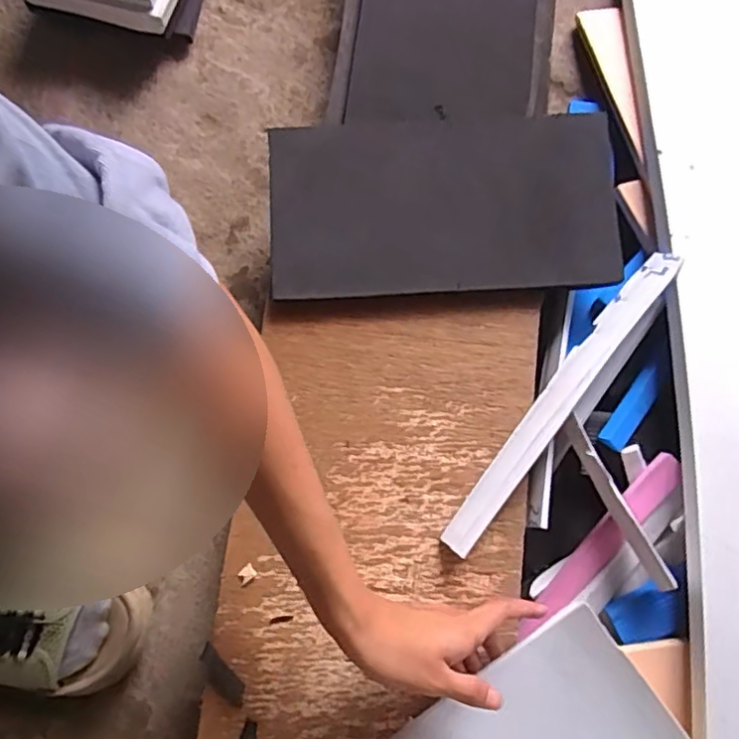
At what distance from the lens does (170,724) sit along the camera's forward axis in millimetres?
512

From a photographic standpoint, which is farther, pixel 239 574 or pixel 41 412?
pixel 239 574

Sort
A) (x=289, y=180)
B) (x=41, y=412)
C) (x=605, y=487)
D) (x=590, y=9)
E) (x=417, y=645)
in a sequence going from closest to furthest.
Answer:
(x=41, y=412)
(x=417, y=645)
(x=605, y=487)
(x=289, y=180)
(x=590, y=9)

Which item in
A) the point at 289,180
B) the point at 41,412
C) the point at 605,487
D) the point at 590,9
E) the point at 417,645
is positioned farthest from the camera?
the point at 590,9

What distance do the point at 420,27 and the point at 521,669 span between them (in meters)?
0.554

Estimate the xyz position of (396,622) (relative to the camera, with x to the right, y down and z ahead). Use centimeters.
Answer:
(1.6, 15.3, 37.0)

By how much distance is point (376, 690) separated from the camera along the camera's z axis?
449 mm

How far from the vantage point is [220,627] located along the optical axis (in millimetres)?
461

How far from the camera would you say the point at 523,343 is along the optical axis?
1.625 feet

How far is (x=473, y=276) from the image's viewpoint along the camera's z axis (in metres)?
0.488

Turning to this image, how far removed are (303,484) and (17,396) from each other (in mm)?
151

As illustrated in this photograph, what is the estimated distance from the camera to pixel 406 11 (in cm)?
58.4

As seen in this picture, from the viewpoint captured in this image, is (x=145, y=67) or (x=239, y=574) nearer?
(x=239, y=574)

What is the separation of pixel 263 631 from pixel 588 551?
0.842 ft

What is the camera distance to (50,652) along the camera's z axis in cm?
47.8

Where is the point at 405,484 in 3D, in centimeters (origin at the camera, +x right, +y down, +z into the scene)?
(2.8, 9.0, 47.9)

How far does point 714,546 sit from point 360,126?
0.437 metres

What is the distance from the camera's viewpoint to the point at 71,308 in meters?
0.275

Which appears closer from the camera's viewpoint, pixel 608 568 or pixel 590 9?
pixel 608 568

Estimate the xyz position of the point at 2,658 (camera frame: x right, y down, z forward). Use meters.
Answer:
(-0.279, 0.219, 0.466)

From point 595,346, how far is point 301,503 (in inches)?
10.75

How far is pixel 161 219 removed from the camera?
0.296 metres

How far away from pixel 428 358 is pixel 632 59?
1.184ft
